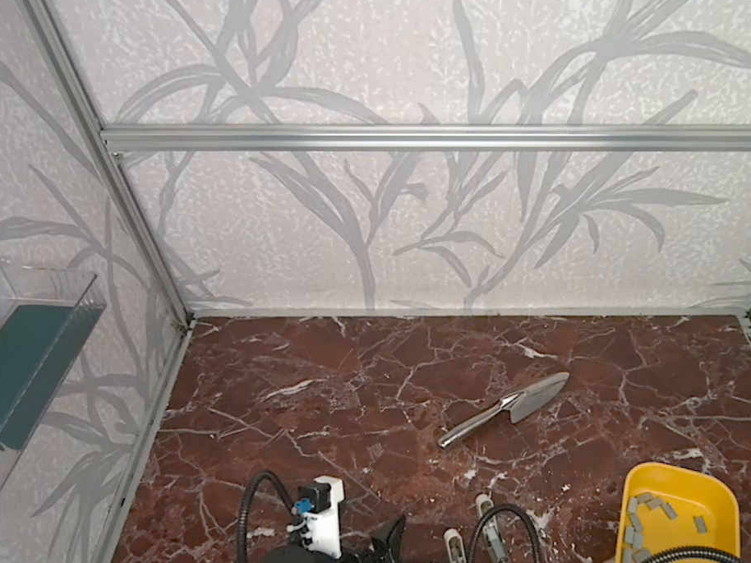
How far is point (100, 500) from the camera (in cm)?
100.1
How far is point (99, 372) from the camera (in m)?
0.999
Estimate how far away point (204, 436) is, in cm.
105.7
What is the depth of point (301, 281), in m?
1.223
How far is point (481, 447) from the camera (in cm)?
104.1
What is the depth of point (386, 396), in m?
1.108
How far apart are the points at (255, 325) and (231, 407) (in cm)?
20.3
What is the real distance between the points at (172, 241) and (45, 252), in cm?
28.4
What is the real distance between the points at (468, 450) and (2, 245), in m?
0.729
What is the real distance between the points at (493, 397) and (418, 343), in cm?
19.3
